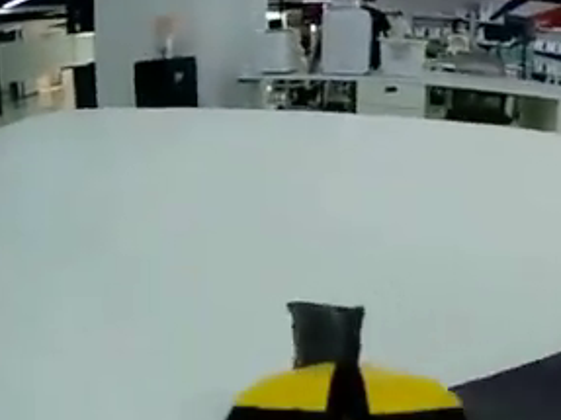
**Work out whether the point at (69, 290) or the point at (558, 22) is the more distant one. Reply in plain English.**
The point at (558, 22) is the more distant one.

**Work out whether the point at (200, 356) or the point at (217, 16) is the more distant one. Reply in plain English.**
The point at (217, 16) is the more distant one.

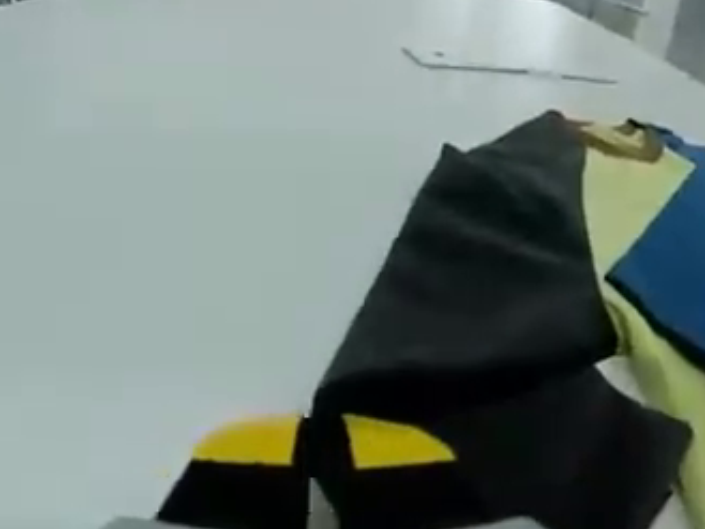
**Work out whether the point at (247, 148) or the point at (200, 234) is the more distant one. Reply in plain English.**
The point at (247, 148) is the more distant one.

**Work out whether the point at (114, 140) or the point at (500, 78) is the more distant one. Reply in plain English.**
The point at (500, 78) is the more distant one.

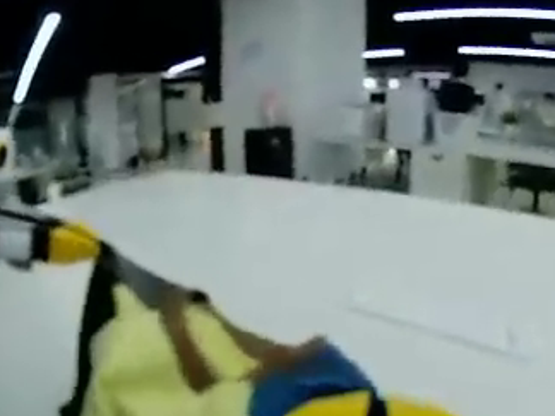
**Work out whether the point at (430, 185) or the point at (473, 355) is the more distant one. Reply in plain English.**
The point at (430, 185) is the more distant one.

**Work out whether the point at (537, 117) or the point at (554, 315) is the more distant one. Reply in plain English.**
The point at (537, 117) is the more distant one.

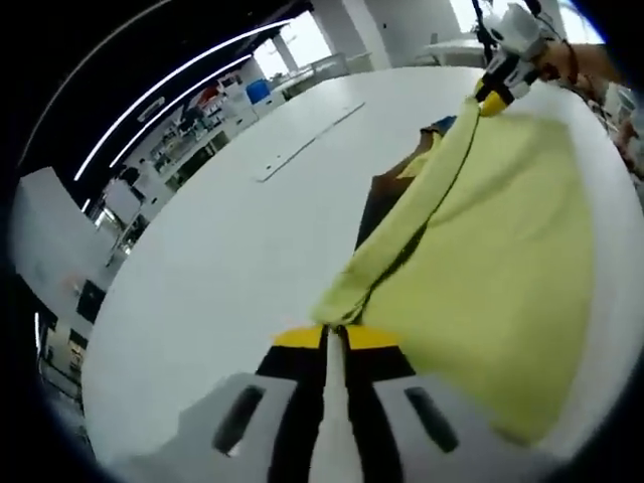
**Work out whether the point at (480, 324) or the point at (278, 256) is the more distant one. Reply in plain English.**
The point at (278, 256) is the more distant one.

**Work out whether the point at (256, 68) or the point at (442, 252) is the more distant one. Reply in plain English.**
The point at (256, 68) is the more distant one.

